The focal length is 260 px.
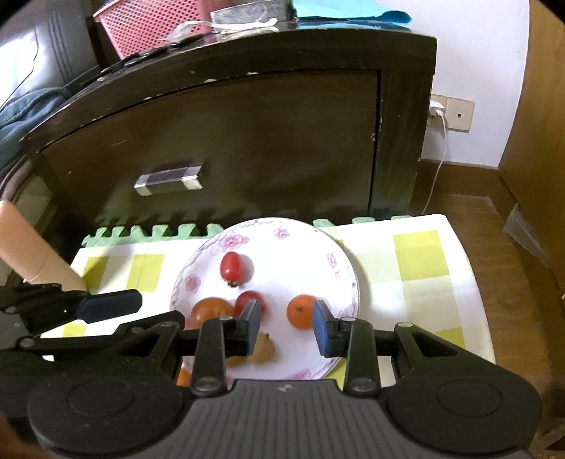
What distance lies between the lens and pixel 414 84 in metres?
0.171

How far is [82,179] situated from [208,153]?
22.1 cm

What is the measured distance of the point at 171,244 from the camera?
33.6 centimetres

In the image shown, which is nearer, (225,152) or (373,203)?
(225,152)

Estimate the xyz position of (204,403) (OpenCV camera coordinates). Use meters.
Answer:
(-0.018, 0.035, 0.049)

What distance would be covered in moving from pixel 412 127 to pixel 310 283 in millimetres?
183

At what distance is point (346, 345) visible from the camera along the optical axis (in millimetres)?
97

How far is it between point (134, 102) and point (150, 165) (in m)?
0.085

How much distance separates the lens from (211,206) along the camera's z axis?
322 millimetres

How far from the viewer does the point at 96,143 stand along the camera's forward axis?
0.249 m

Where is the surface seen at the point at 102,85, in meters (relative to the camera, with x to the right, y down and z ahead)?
(-0.189, -0.166, 0.187)

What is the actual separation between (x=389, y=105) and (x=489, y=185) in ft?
2.405

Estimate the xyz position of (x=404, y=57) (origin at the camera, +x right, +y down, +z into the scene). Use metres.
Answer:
(0.096, -0.150, 0.154)

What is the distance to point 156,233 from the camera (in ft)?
1.156

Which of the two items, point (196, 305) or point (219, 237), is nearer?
point (196, 305)

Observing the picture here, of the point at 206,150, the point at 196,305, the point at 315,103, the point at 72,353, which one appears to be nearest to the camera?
the point at 72,353

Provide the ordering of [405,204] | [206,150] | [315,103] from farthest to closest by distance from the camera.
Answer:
[405,204], [206,150], [315,103]

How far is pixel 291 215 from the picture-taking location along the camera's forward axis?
0.320 metres

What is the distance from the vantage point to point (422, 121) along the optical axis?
0.198 meters

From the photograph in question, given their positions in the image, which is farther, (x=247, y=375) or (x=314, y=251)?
(x=314, y=251)

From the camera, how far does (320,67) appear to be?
176 millimetres

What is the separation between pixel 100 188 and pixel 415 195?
0.790 metres

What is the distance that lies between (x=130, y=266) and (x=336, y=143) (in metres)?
0.309
